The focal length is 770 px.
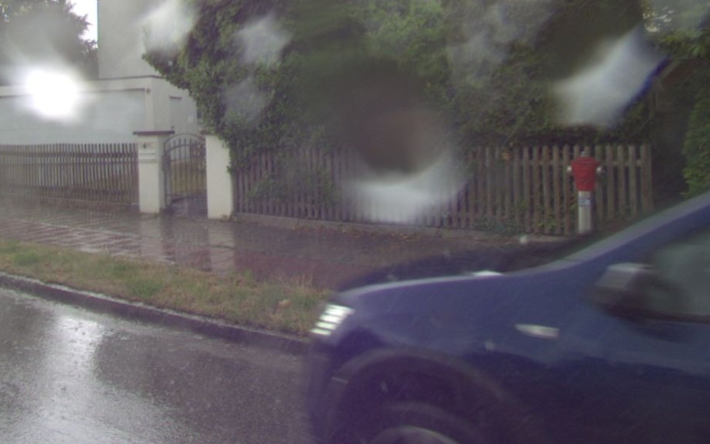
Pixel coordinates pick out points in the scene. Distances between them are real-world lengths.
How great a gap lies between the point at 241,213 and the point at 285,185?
91 cm

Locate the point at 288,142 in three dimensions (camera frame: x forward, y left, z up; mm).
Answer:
(10569, 903, 1054)

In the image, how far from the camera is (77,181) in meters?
13.5

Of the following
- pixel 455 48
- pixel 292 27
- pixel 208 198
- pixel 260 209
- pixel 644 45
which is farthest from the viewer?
pixel 208 198

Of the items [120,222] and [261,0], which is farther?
[120,222]

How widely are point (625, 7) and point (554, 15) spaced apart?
669 millimetres

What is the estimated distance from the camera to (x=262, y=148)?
10.9 meters

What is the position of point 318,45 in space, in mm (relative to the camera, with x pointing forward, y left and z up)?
(10762, 511, 2404)

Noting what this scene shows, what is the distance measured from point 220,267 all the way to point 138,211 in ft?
6.71

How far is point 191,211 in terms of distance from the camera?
12337 mm

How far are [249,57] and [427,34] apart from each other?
254cm

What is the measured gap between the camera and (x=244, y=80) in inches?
422

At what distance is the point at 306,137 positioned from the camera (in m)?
10.5

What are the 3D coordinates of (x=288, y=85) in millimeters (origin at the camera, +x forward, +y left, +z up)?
(10408, 899, 1795)

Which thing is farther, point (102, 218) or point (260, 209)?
point (102, 218)

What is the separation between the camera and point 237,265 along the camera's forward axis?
11.3m

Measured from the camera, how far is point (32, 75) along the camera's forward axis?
26.2 m

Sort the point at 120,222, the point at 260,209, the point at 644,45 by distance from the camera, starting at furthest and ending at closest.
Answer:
the point at 120,222, the point at 260,209, the point at 644,45

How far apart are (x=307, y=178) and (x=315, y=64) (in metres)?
1.51

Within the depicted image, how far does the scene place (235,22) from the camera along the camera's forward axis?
35.2ft

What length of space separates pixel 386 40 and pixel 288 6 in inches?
59.7

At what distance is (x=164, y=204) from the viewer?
1212 cm

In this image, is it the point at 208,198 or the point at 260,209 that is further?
the point at 208,198
